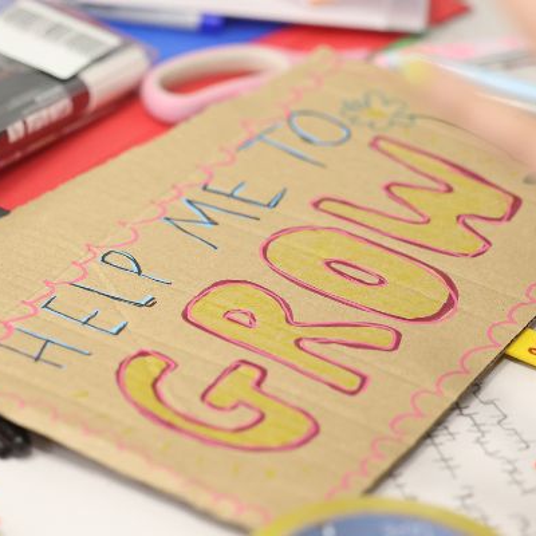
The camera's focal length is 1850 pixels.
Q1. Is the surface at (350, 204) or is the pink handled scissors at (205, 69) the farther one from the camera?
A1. the pink handled scissors at (205, 69)

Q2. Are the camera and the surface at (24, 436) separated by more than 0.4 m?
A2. yep

